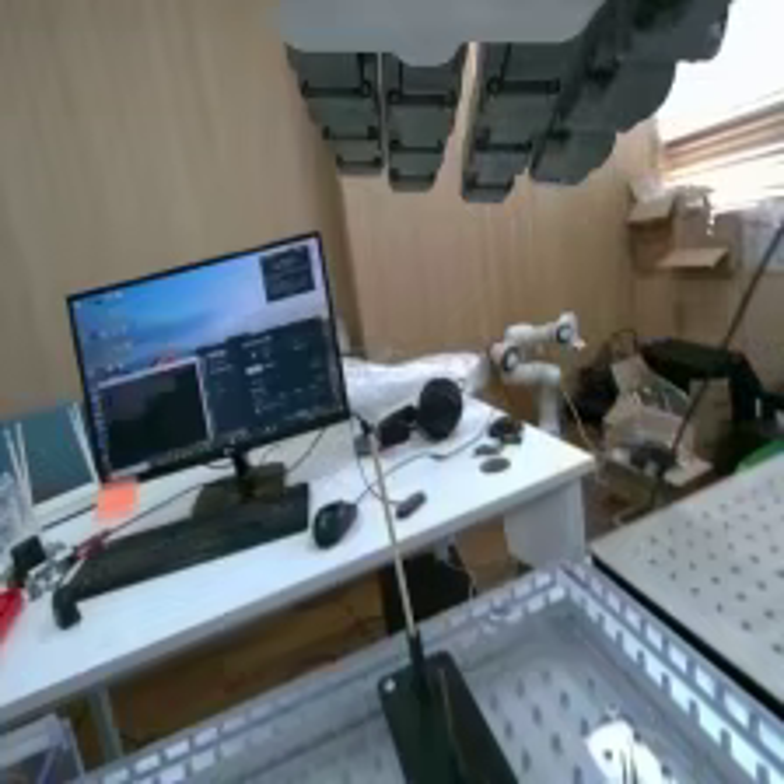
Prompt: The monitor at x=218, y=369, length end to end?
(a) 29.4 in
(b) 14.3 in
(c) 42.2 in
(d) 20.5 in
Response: d

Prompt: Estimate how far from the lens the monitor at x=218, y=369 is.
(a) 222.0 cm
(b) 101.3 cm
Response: b

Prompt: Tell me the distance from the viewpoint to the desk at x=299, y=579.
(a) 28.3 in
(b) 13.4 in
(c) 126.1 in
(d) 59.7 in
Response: a

